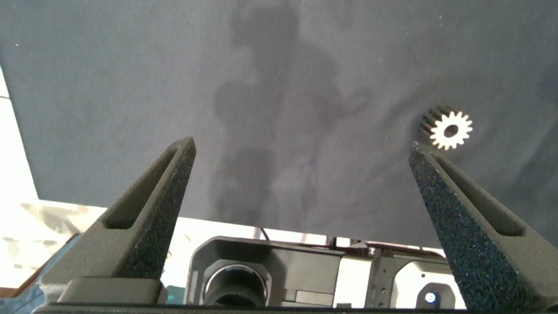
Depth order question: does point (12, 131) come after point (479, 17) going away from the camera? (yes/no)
Yes

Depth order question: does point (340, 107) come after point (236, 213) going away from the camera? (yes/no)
No

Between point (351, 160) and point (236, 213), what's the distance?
approx 6.2 inches

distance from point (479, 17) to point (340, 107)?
Around 6.0 inches.

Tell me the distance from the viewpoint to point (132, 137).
I'd estimate 12.3 inches.

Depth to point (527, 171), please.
It's 13.3 inches away.

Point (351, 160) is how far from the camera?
Around 13.0 inches.

